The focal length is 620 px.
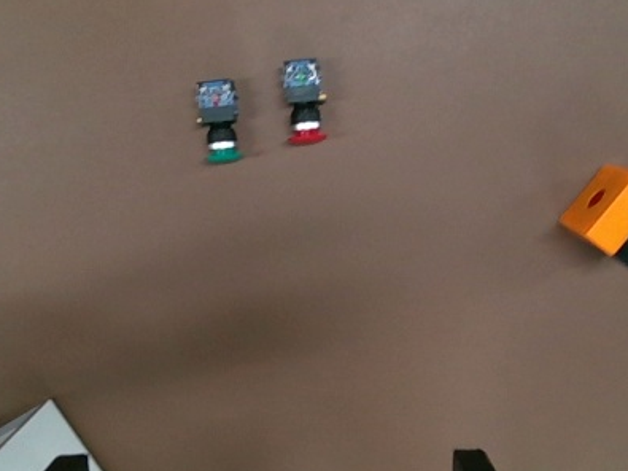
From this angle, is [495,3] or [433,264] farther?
[433,264]

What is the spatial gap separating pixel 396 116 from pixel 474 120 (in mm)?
78

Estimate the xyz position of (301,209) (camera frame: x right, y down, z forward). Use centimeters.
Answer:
(-1.3, -2.7, 64.6)

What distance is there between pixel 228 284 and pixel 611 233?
0.383m

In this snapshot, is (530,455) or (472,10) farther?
(530,455)

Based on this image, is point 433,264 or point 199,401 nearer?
point 433,264

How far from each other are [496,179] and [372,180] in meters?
0.126

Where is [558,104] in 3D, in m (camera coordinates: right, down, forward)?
(0.243, -0.130, 0.609)

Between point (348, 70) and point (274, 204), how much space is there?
0.156m

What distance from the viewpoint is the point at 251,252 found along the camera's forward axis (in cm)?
65.9

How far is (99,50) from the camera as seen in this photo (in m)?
0.624

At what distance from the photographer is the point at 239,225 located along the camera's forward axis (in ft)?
2.146

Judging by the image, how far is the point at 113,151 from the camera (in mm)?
645

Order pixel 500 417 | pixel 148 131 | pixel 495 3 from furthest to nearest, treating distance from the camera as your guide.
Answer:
pixel 500 417, pixel 148 131, pixel 495 3

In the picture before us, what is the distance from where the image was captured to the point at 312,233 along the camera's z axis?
65.1cm

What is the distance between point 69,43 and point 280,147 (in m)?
0.239

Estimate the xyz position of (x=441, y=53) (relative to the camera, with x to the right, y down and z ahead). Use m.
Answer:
(0.125, -0.179, 0.605)

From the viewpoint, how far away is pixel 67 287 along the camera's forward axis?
679 mm

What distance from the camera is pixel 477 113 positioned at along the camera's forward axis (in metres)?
0.615

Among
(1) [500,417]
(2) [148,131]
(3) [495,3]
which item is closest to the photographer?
(3) [495,3]

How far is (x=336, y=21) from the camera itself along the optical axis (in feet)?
1.985

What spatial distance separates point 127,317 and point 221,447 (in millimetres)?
186

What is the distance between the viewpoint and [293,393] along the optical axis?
27.23 inches
